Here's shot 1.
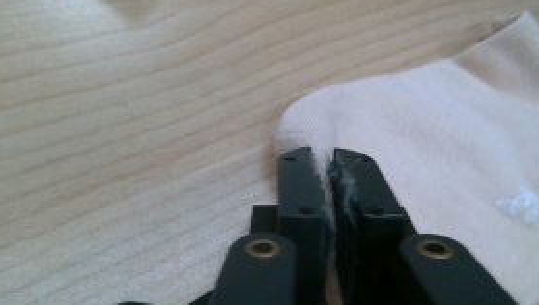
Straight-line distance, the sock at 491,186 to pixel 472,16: ten centimetres.
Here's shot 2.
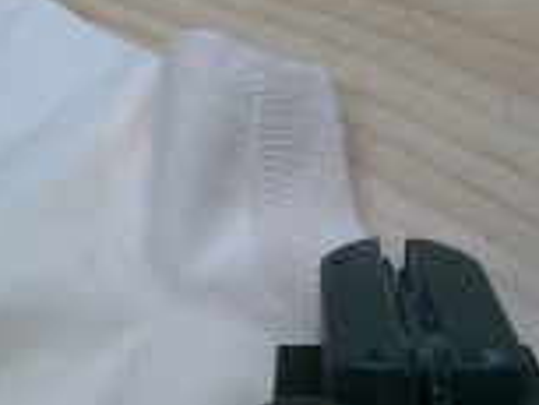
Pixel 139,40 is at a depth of seventeen centimetres.
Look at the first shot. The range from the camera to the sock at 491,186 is twelve centimetres.
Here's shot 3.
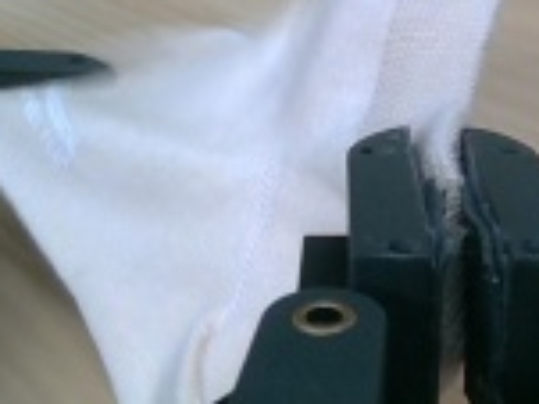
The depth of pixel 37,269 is twenty-two centimetres.
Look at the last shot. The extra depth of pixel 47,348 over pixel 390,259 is twelve centimetres.
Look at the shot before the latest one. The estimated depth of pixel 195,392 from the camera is ten centimetres.
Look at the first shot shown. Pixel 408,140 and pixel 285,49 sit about five centimetres from each other.
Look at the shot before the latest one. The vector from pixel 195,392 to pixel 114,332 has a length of two centimetres.
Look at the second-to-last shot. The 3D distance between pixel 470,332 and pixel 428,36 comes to nine centimetres.
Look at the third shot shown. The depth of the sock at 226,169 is nineteen centimetres.
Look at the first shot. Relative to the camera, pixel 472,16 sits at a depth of nineteen centimetres.
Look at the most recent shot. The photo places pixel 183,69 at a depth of twenty-two centimetres.
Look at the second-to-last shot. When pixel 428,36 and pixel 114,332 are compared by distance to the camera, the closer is pixel 114,332.
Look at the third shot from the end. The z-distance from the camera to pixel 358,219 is eight centimetres.
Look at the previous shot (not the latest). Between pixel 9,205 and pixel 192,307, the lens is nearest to pixel 192,307.
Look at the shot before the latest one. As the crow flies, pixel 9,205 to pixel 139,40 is five centimetres.
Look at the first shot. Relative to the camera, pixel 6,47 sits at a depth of twelve centimetres.
